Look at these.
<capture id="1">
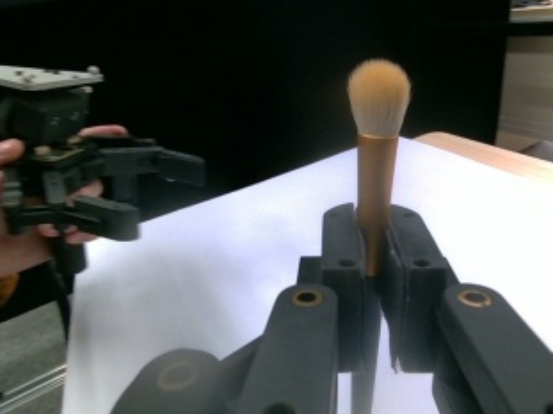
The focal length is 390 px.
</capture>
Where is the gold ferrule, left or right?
right

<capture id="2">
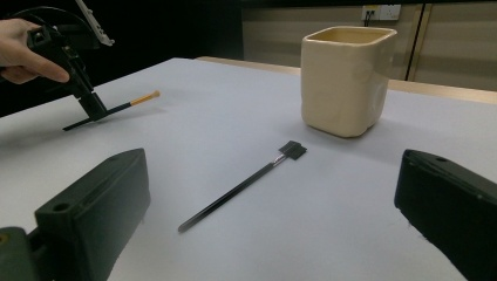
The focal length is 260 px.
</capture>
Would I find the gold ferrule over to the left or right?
left

